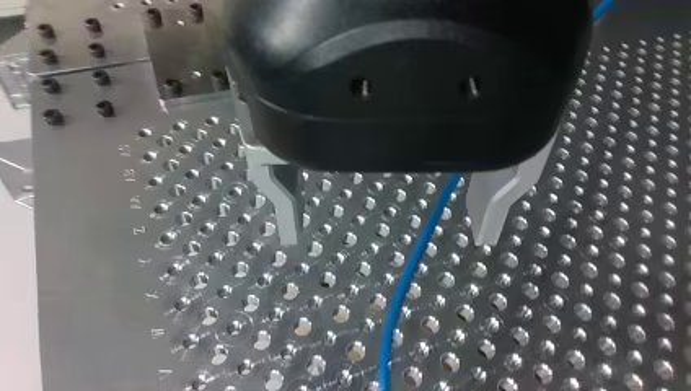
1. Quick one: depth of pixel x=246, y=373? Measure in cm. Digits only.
22.2
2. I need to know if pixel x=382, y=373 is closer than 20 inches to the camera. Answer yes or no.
Yes.
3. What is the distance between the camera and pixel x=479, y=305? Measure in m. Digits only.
0.256
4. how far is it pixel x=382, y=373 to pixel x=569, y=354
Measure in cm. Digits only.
9.5
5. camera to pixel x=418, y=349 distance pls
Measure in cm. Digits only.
23.9
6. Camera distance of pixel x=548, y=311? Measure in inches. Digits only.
10.2
